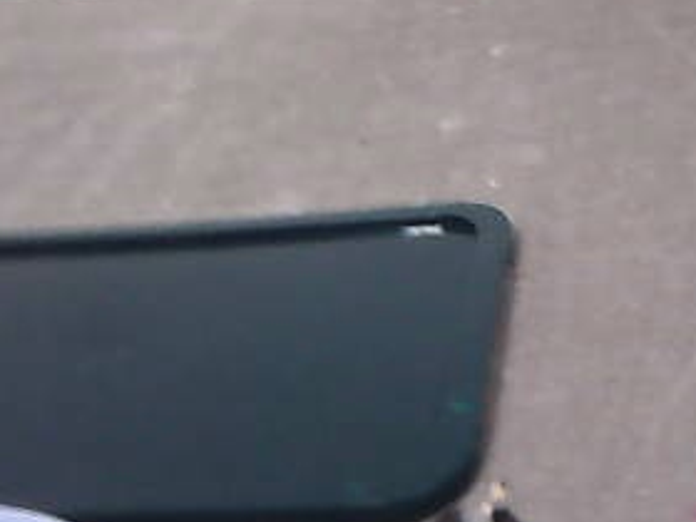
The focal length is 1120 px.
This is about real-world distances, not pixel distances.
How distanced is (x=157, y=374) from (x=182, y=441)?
0.123ft

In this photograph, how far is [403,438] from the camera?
31.8 centimetres

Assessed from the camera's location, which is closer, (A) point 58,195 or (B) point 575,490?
(B) point 575,490

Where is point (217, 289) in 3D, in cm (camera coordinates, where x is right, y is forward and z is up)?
(-4.6, 40.6, -1.0)

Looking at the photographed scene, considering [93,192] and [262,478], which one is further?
[93,192]

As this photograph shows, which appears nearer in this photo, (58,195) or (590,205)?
(590,205)

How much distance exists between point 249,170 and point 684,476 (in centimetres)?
26.4

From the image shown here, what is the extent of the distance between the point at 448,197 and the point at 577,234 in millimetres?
62

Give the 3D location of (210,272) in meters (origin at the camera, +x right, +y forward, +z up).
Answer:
(-0.050, 0.417, -0.004)

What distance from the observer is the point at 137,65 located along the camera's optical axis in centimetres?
64.0

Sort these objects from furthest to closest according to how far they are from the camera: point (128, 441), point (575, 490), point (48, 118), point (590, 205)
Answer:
point (48, 118) > point (590, 205) > point (128, 441) > point (575, 490)

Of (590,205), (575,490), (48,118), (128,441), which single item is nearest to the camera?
(575,490)

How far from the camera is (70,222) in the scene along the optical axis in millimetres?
483

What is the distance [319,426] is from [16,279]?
16.4 cm

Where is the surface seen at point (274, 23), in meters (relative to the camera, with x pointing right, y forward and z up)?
(-0.041, 0.661, 0.136)

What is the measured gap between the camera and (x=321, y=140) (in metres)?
0.510

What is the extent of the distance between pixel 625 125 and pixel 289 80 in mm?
187

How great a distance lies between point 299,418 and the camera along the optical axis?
1.100ft

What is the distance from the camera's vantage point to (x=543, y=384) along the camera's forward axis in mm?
334

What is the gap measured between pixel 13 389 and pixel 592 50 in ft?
1.036

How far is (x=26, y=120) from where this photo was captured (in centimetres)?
59.9

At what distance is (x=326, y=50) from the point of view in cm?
60.7

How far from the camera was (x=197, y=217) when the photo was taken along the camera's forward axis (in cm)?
46.6
